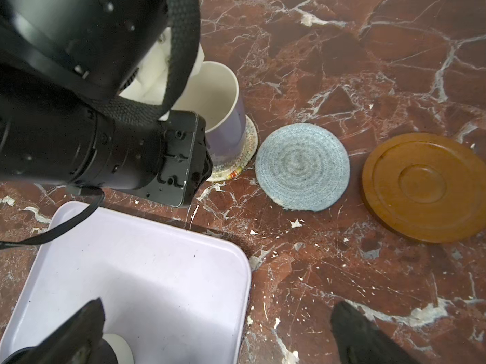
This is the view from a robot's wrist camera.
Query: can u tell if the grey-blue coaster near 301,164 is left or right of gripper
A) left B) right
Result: B)
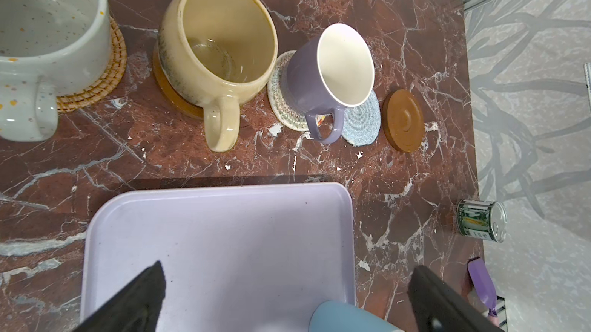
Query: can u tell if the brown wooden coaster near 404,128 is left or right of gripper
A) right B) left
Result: A)
